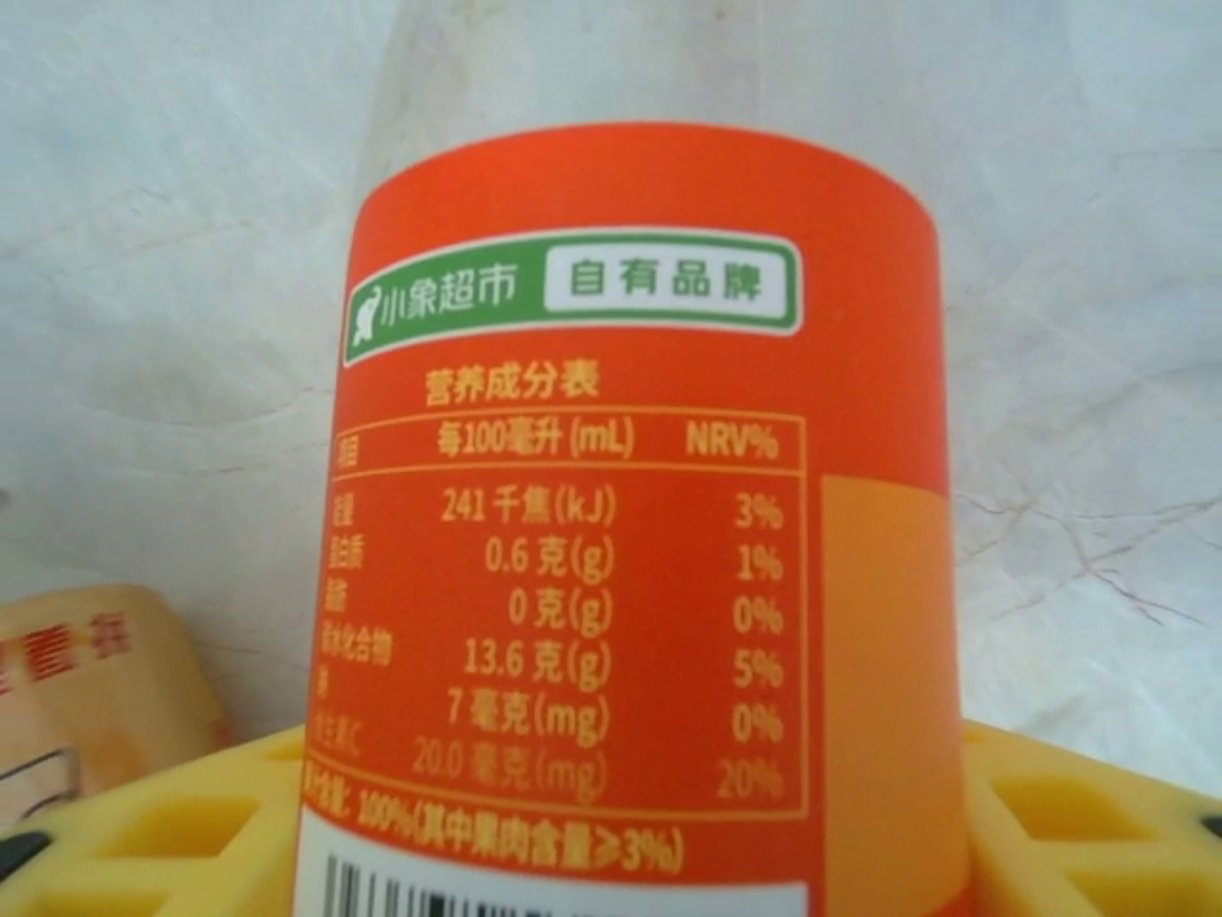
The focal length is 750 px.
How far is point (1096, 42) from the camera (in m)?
0.118
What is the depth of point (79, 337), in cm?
15.7
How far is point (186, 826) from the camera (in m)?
0.071
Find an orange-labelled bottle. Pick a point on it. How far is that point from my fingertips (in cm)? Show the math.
Where the fingertips would meet: pixel (614, 744), depth: about 9.3 cm
Orange-labelled bottle: pixel (611, 535), depth: about 5.2 cm
Forward = object depth - fingertip depth = 5.2 - 9.3 = -4.1 cm
Right of the fingertips: about -0.1 cm
Down from the fingertips: about -3.0 cm
Total distance = sqrt(forward^2 + right^2 + down^2) = sqrt((-4.1)^2 + (-0.1)^2 + (-3.0)^2) = 5.1 cm
